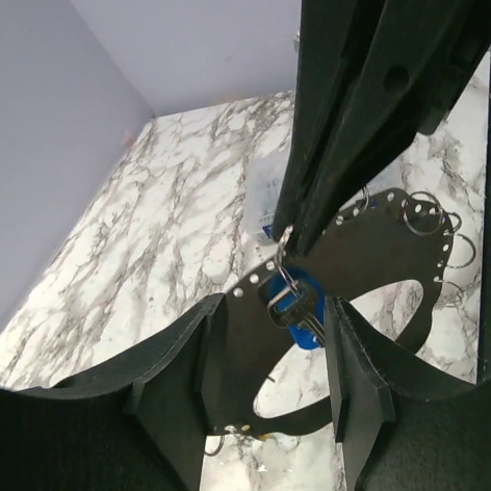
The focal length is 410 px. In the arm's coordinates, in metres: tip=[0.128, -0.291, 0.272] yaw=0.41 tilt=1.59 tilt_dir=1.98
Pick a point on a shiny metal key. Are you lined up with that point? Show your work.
Shiny metal key: at (298, 314)
Where the gripper would land if lowered vertically: (404, 471)
Offset right in the image ≈ -0.006 m
Offset up in the image ≈ 0.020 m
Image right, in the arm's axes = (cos(yaw), sin(yaw)) = (cos(0.41), sin(0.41)) = (0.917, 0.399)
Image up, in the arm's axes = (-sin(yaw), cos(yaw)) = (-0.399, 0.917)
Move = offset right × image right + offset up × image up = -0.006 × (0.917, 0.399) + 0.020 × (-0.399, 0.917) = (-0.013, 0.016) m
New position = tip + move = (0.128, -0.291) + (-0.013, 0.016) = (0.115, -0.275) m
Distance to move = √((-0.013)² + 0.016²) = 0.021 m
Lined up (within 0.02 m)? 0.021 ≥ 0.02, so no
